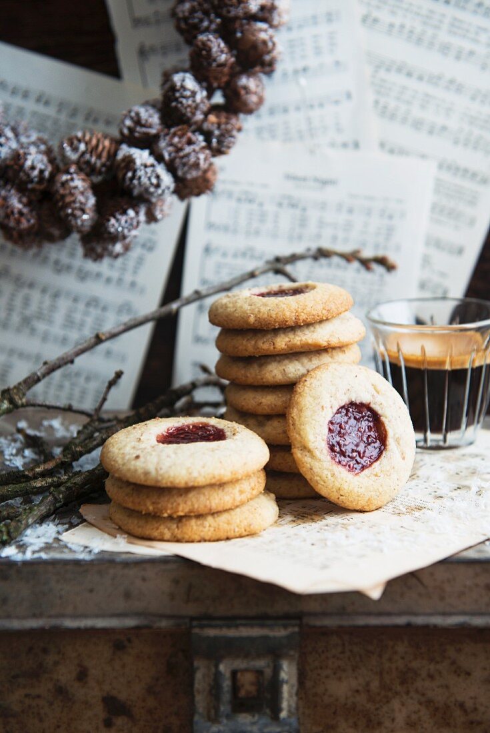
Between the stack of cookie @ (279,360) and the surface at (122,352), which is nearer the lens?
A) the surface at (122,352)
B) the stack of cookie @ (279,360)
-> B
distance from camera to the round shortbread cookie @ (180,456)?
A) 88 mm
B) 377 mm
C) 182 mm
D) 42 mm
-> B
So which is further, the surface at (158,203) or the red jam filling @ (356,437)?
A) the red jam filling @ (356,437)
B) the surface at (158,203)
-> B
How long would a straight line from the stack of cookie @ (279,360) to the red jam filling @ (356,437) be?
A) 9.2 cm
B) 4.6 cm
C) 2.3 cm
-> B
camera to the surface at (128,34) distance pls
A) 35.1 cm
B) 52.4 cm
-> B
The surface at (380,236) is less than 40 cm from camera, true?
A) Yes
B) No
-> B
